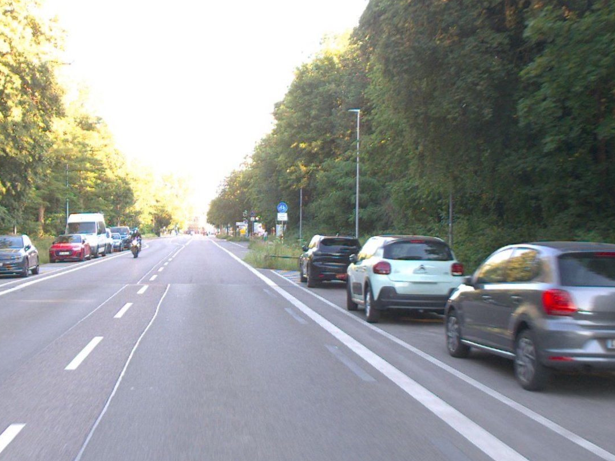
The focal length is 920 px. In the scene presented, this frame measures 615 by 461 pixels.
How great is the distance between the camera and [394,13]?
2337 centimetres

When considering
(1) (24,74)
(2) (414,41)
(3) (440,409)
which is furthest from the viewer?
(1) (24,74)

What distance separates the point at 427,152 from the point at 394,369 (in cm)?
1658

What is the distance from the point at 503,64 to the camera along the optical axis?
2302 cm

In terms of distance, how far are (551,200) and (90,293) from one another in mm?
12492

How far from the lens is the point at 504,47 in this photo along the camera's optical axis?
22.9 meters

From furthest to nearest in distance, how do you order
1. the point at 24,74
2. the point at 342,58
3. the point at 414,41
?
the point at 342,58, the point at 24,74, the point at 414,41

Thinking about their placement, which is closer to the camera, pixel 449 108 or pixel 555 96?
pixel 555 96

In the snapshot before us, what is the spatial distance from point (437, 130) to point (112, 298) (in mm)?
11315

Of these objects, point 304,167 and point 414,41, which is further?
point 304,167

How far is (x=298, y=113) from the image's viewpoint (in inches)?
2872

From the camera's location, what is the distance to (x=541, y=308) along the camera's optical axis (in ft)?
30.4

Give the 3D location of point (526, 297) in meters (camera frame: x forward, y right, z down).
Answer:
(9.44, 2.17, 0.63)

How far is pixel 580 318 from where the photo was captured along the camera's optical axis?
916 cm

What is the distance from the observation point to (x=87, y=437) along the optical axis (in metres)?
6.70

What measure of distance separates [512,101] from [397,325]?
10.8 m

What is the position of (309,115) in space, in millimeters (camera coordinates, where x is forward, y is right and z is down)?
(73435, 158, -8650)

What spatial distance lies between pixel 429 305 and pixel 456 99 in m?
9.14

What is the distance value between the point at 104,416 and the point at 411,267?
9104mm

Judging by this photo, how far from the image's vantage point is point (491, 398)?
890 centimetres

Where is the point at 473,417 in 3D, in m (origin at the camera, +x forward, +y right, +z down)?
(7.93, 1.39, 1.50)

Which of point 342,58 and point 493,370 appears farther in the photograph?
point 342,58

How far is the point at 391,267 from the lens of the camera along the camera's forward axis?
52.3 feet
